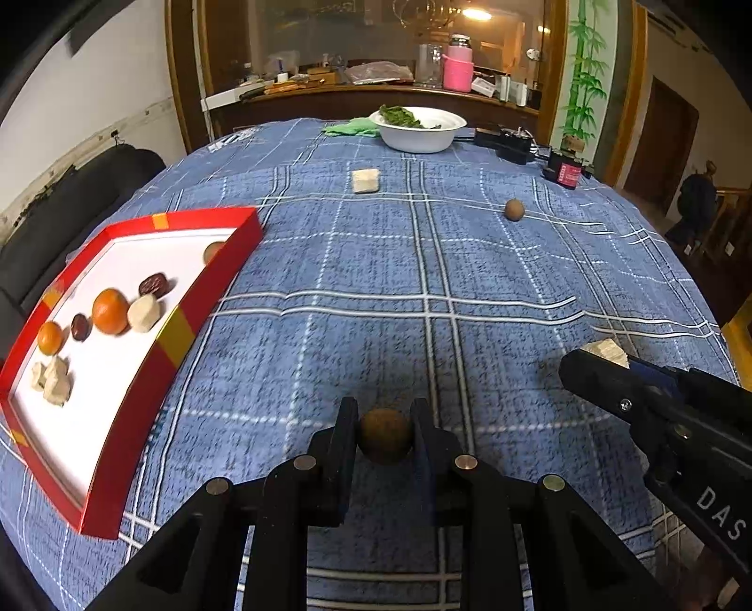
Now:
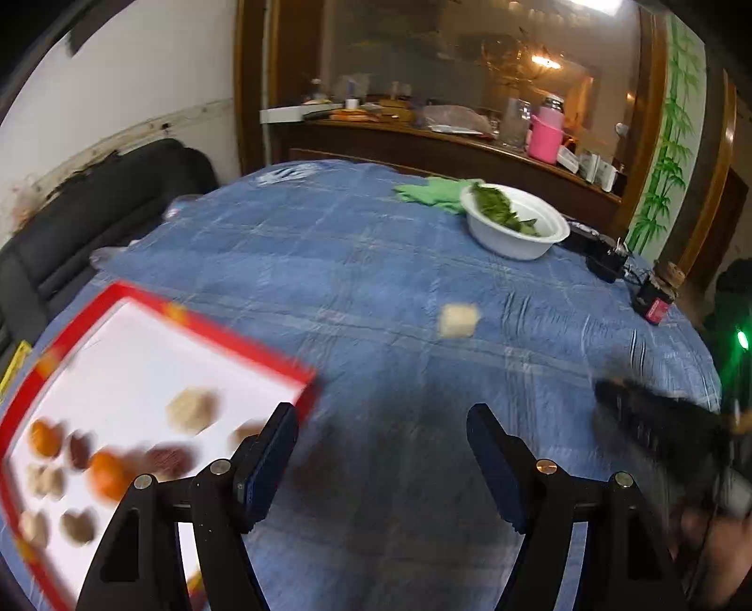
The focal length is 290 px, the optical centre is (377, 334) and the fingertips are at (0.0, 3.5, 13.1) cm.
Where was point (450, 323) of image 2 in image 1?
[357, 180]
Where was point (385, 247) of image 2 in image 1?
[313, 161]
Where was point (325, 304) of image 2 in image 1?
[268, 194]
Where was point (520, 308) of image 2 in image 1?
[420, 170]
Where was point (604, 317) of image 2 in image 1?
[501, 171]
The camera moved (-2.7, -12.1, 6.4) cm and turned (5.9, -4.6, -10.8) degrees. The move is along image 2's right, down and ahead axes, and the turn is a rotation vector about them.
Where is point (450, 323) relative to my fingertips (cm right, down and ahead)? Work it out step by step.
In image 1: (357, 180)
Lens distortion: too large to triangulate
Depth ≈ 21.5 cm
Right of the camera = (x - centre x) × depth / focal length = (450 - 377) × 21.5 / 290 = 5.4 cm
Down from the camera = (y - centre y) × depth / focal length = (323 - 334) × 21.5 / 290 = -0.8 cm
Offset = (right, down, depth) - fingertips = (5.4, -0.8, 21.5) - (0.0, 3.5, 13.1) = (5.4, -4.3, 8.4) cm
Between the fingers? no
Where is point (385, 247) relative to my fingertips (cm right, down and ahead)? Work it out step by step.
In image 1: (313, 161)
Lens distortion: too large to triangulate
Depth ≈ 31.6 cm
Right of the camera ≈ 0.9 cm
Down from the camera ≈ -9.7 cm
Offset = (right, down, depth) - fingertips = (0.9, -9.7, 31.6) - (0.0, 3.5, 13.1) = (0.9, -13.2, 18.5) cm
Between the fingers? no
